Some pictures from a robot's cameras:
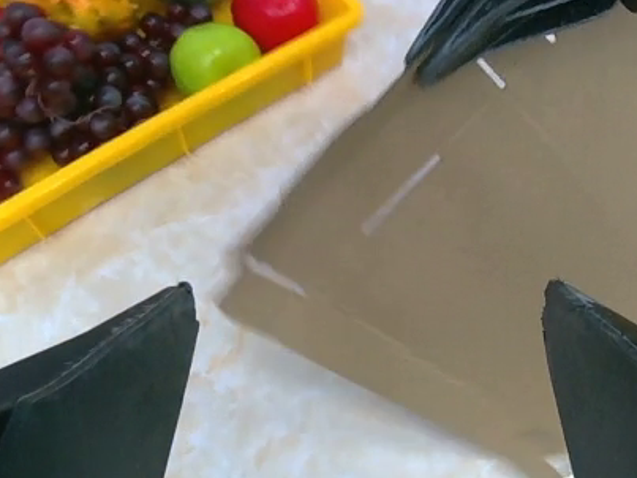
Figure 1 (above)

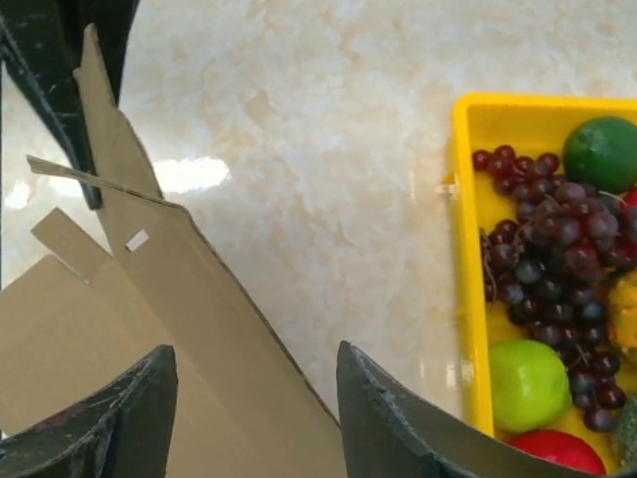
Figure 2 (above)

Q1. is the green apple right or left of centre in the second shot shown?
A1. right

